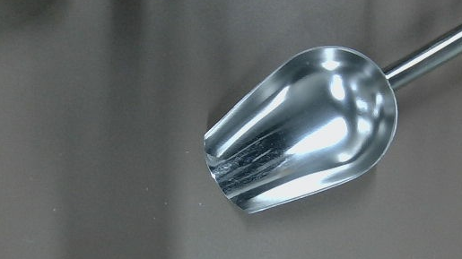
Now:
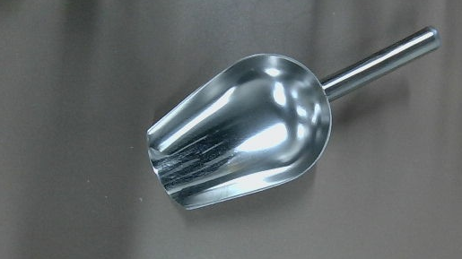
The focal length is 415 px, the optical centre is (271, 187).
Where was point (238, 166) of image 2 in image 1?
[297, 166]
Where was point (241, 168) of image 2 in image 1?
[300, 168]
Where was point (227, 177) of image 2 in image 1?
[286, 178]
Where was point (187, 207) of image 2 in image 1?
[249, 211]
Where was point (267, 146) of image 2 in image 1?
[327, 143]
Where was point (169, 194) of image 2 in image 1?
[228, 199]
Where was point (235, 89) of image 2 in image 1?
[291, 86]
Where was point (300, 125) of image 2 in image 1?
[360, 119]
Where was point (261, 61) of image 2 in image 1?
[317, 54]
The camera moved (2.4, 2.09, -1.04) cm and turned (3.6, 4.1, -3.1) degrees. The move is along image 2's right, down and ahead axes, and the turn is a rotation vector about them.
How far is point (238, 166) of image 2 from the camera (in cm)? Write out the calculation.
Same point in image 1: (297, 166)
Lens distortion: small
Without the rotation = (297, 166) rotated by (-3.6, -4.1, 3.1) degrees = (268, 193)
Shift in x = 268 - 238 = 30 px
Pixels from centre = 268 - 271 = -3 px
Depth = (focal length * move right - pixels from centre * move ahead) / shift = (415 * 2.4 - (-3) * (-1.04)) / 30 = (996 - 3.12) / 30 = 992.88 / 30 = 33.1 cm
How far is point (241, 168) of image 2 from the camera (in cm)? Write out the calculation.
Same point in image 1: (300, 168)
Lens distortion: small
Without the rotation = (300, 168) rotated by (-3.6, -4.1, 3.1) degrees = (271, 195)
Shift in x = 271 - 241 = 30 px
Pixels from centre = 271 - 271 = 0 px
Depth = (focal length * move right - pixels from centre * move ahead) / shift = (415 * 2.4 - 0 * (-1.04)) / 30 = (996 - 0) / 30 = 996 / 30 = 33.2 cm
